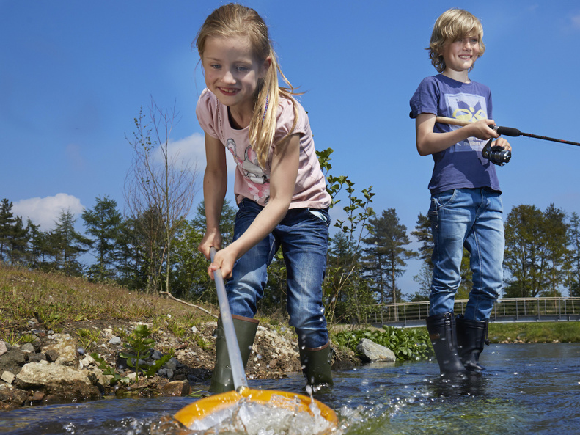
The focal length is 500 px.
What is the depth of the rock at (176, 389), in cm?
277.9
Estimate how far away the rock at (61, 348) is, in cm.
307.6
